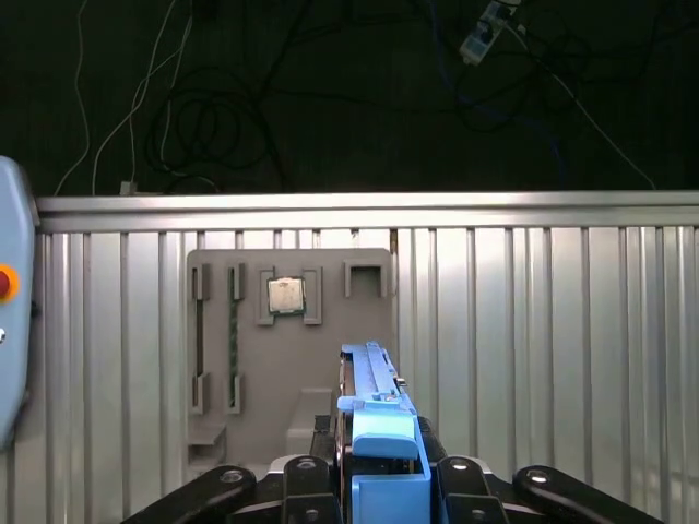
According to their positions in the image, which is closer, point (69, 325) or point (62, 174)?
point (69, 325)

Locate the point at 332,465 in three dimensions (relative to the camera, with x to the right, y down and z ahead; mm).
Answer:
(-5, 54, 117)

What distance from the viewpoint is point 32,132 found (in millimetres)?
1301

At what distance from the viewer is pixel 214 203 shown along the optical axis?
44.5 cm

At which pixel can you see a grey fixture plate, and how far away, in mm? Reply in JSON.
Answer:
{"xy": [289, 349], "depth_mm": 436}

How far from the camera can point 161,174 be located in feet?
4.24

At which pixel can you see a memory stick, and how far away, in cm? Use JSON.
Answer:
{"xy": [232, 329], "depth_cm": 42.2}

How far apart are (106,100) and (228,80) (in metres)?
0.38

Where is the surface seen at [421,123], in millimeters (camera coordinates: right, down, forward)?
(213, -429, 1285)

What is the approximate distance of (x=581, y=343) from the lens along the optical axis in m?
0.45

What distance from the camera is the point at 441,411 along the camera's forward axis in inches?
17.50

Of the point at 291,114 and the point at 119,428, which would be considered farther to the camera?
the point at 291,114

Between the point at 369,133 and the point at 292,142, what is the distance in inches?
9.15

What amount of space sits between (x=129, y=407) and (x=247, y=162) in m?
0.96

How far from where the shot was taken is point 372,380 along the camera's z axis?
176 mm

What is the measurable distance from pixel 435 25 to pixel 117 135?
101.3cm

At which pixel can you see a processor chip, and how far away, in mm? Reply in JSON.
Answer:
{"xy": [286, 296], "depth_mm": 425}

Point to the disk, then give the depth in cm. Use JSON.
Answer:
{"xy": [377, 405], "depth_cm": 13.8}

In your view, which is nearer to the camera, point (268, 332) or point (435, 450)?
point (435, 450)

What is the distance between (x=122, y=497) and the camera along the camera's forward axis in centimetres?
44.2

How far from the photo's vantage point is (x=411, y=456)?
0.390 ft
